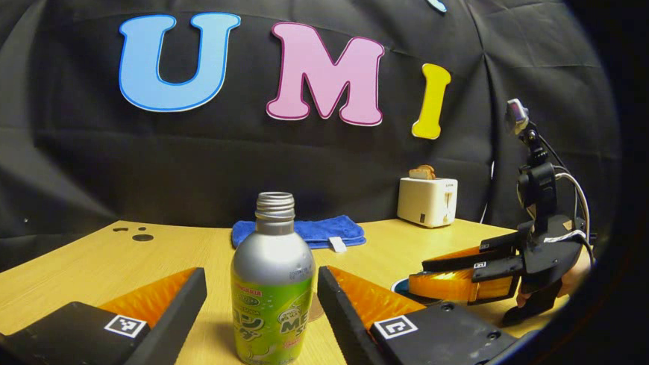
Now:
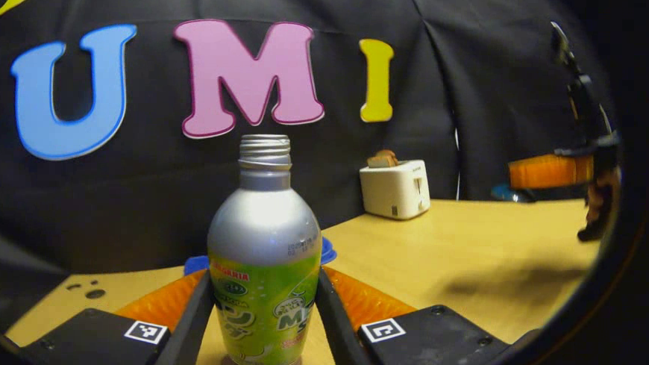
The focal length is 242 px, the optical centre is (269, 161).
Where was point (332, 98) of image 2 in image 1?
[390, 110]
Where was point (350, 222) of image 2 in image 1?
[382, 222]
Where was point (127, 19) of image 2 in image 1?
[233, 10]
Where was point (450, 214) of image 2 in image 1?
[469, 233]
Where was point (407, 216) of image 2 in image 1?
[432, 224]
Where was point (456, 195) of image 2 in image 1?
[481, 219]
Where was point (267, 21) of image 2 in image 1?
[348, 34]
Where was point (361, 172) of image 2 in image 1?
[402, 180]
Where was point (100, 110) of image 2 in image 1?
[201, 79]
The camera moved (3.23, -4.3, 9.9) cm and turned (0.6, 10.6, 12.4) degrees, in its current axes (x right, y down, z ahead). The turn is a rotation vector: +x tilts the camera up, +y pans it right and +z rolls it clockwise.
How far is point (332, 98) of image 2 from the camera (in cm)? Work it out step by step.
Match in image 1: (390, 110)
Lens distortion: too large to triangulate
Depth ≈ 61.2 cm
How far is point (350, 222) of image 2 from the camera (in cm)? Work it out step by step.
Match in image 1: (382, 222)
Lens distortion: too large to triangulate
Depth ≈ 66.9 cm
